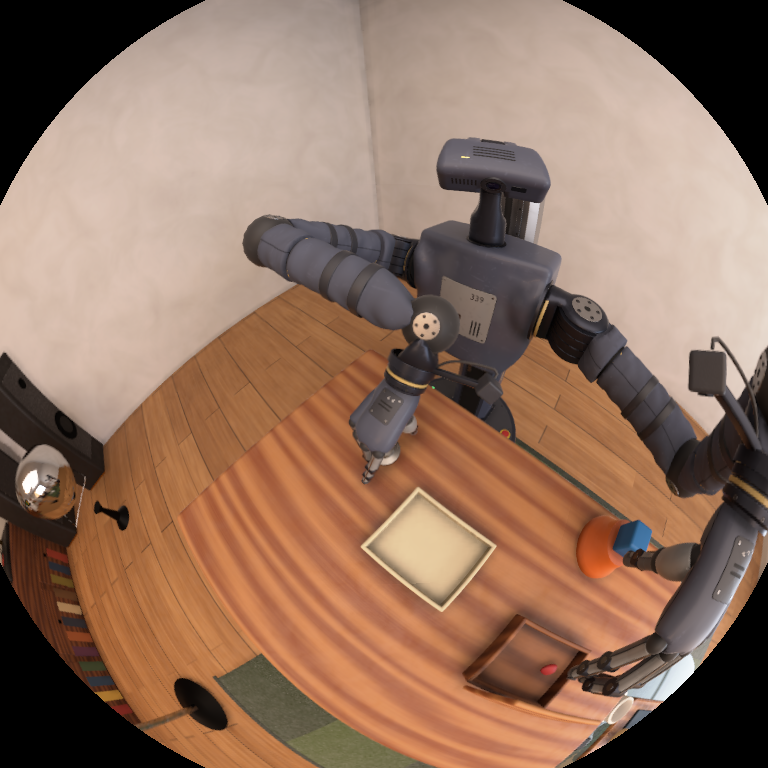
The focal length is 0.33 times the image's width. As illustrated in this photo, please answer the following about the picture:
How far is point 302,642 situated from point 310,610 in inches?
2.55

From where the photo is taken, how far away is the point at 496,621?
239 millimetres

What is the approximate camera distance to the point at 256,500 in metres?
0.384

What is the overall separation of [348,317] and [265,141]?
169.0 centimetres

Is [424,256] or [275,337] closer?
[424,256]

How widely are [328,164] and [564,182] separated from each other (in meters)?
1.993

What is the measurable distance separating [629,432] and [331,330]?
2287mm

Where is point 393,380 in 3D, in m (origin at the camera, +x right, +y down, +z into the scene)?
(0.012, -0.004, 0.311)

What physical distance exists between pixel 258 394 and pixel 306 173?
1929 mm

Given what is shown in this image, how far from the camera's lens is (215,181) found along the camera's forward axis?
3.786ft

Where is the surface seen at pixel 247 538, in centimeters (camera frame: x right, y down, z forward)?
(-23.6, 26.7, 34.0)

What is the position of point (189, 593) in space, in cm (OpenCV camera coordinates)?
(-104.9, 113.0, 74.6)

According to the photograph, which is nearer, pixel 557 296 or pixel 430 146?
pixel 557 296

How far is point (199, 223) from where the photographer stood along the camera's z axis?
4.186ft

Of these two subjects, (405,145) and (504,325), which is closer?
(504,325)

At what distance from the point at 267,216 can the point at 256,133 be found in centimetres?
197.5

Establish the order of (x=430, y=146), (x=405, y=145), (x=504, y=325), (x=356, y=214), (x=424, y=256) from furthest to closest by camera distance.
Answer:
(x=356, y=214) → (x=405, y=145) → (x=430, y=146) → (x=424, y=256) → (x=504, y=325)

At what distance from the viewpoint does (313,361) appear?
1.659m

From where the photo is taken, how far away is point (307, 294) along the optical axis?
7.153 ft

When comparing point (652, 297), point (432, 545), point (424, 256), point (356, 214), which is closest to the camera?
point (432, 545)

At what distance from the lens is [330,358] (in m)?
1.664

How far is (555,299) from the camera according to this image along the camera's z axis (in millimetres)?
350

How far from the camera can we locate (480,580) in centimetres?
28.7
